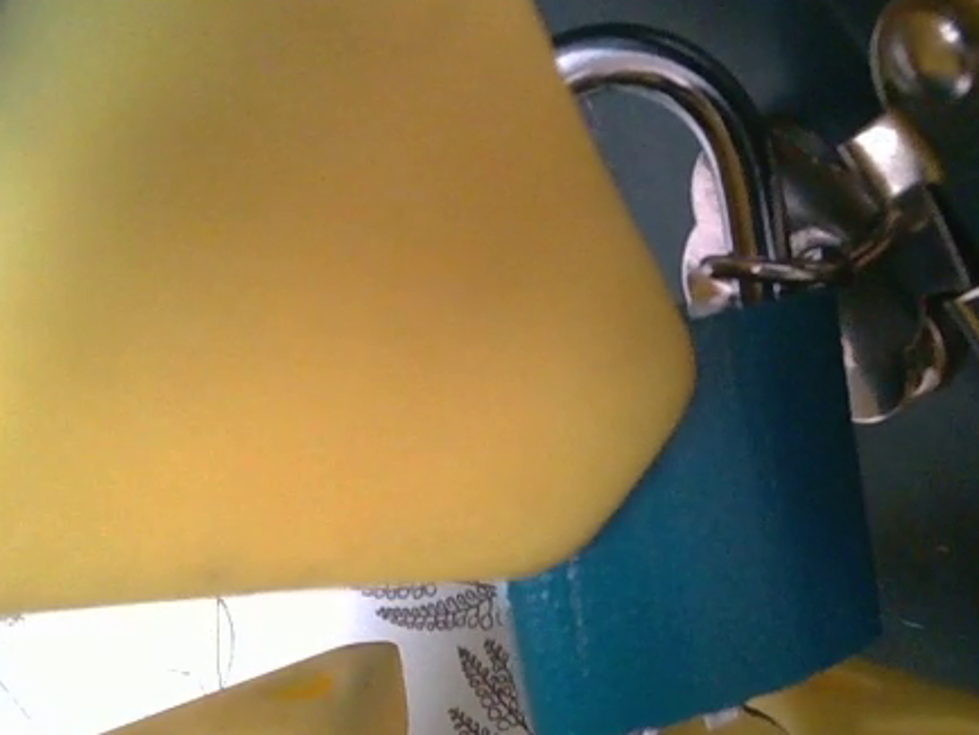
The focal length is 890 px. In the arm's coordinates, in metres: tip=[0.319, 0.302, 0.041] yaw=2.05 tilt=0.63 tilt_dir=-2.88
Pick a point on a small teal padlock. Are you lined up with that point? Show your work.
Small teal padlock: pixel (724, 584)
Going straight down, the gripper lands at: (535, 638)
Offset right in the image ~ 0.003 m
Offset up in the image ~ 0.014 m
Image right, in the arm's axes = (cos(yaw), sin(yaw)) = (cos(2.05), sin(2.05)) = (-0.461, 0.887)
Image up, in the arm's axes = (-sin(yaw), cos(yaw)) = (-0.887, -0.461)
Move = offset right * image right + offset up * image up = 0.003 * (-0.461, 0.887) + 0.014 * (-0.887, -0.461) = (-0.014, -0.004) m
New position = tip + move = (0.319, 0.302) + (-0.014, -0.004) = (0.305, 0.298) m
Distance to move = sqrt((-0.014)**2 + (-0.004)**2) = 0.015 m
Lined up (within 0.02 m)? 0.015 < 0.02, so yes
